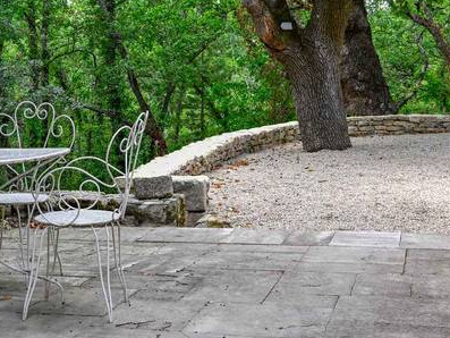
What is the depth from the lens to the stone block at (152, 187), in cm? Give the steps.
Edges: (130, 188), (172, 186)
Actual span across the line of sight ≈ 31.3 cm
Span in pixels = √((172 − 130)² + (188 − 186)²) = 42 px
Focal length ≈ 830 px
Distance from the camera = focal length × actual span ÷ span in pixels = 830 × 31.3 ÷ 42 = 618.5 cm
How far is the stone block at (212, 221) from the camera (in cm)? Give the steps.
Edges: (194, 222), (231, 222)
Actual span across the line of sight ≈ 29.1 cm
Span in pixels = 231 − 194 = 37 px
Distance from the camera = focal length × actual span ÷ span in pixels = 830 × 29.1 ÷ 37 = 652.8 cm
